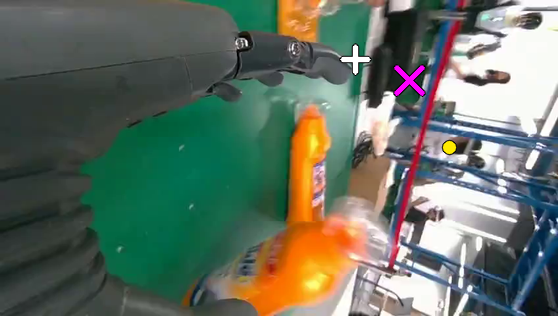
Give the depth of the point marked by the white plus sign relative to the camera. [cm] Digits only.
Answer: 73.3
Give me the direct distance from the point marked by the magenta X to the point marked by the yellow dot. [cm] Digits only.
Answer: 187.6
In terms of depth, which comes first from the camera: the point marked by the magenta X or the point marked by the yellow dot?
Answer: point marked by the magenta X
